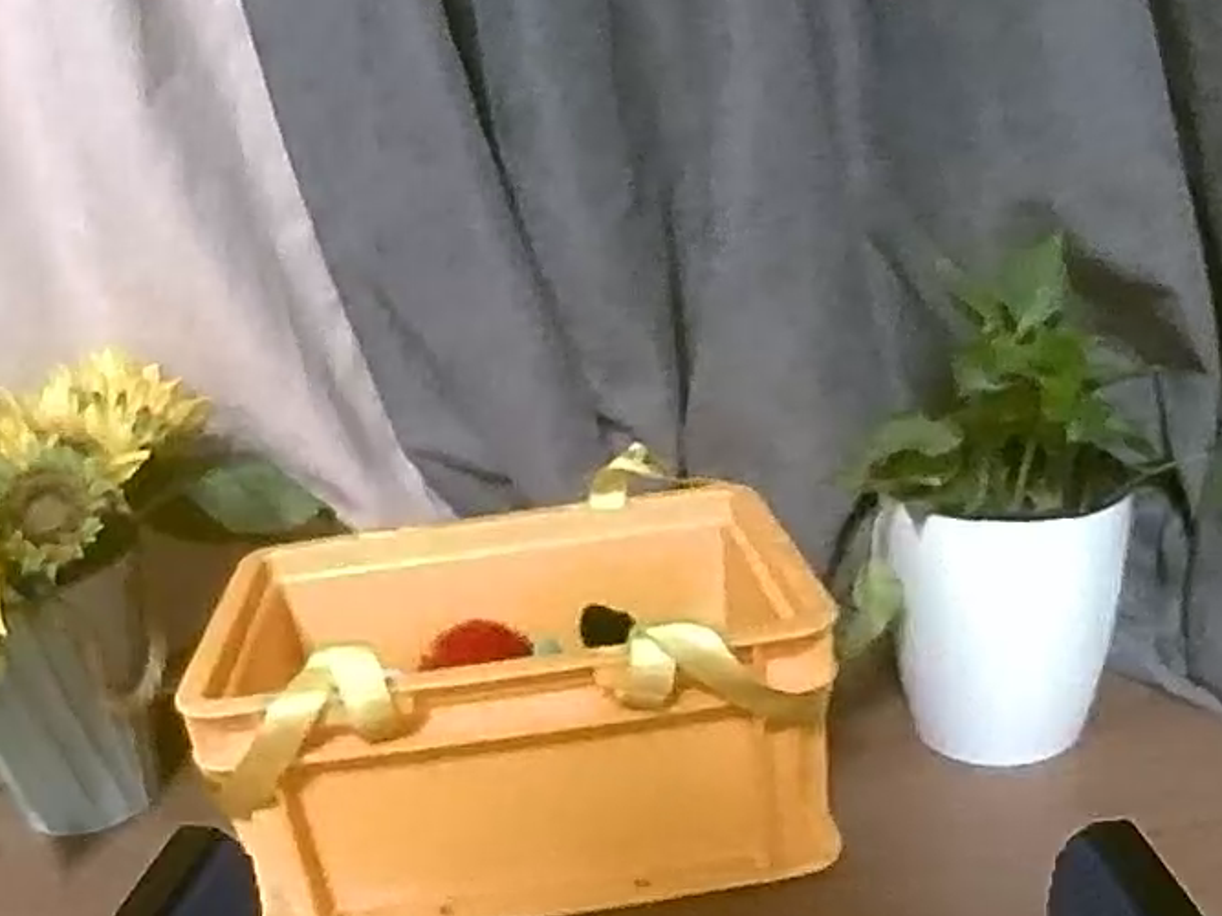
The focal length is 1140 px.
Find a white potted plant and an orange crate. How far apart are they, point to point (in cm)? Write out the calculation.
White potted plant: at (1004, 493), depth ≈ 58.3 cm
Orange crate: at (658, 766), depth ≈ 49.5 cm
Gap across the image ≈ 22.2 cm
Depth gap = 58.3 - 49.5 = 8.8 cm
Straight-line distance = sqrt(gap across the image^2 + depth gap^2) = sqrt(22.2^2 + 8.8^2) = 23.9 cm
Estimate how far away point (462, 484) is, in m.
0.77
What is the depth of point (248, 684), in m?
0.51
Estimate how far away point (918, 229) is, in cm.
67.0
